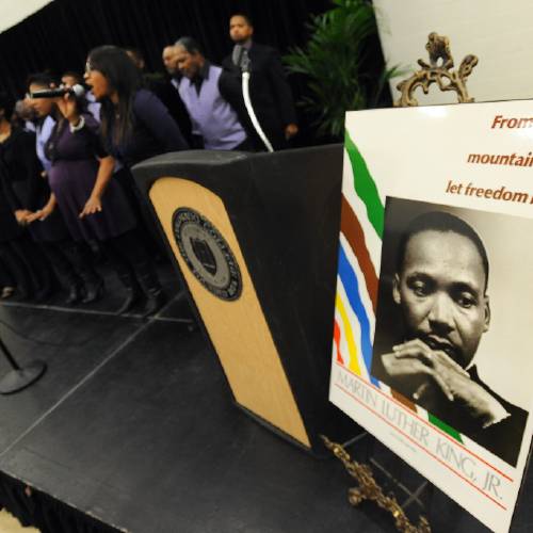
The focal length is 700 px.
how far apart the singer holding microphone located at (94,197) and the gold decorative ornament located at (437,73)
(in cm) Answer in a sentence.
Measured in 3D, the distance from the singer holding microphone located at (94,197) to the gold decorative ornament located at (437,73) is 258.5 centimetres.
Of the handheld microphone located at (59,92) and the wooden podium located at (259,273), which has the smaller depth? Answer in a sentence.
Of the handheld microphone located at (59,92) and the wooden podium located at (259,273), the one in front from the camera's view is the wooden podium.
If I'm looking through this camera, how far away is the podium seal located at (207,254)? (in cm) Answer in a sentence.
Along the camera's viewing axis, the podium seal located at (207,254) is 248.6 centimetres out.
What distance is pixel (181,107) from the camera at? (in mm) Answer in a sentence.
The estimated depth of pixel (181,107) from the camera is 4844 millimetres.
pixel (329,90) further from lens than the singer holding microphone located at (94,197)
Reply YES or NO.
YES
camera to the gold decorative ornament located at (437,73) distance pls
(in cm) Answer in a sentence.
The gold decorative ornament located at (437,73) is at a depth of 190.6 centimetres.
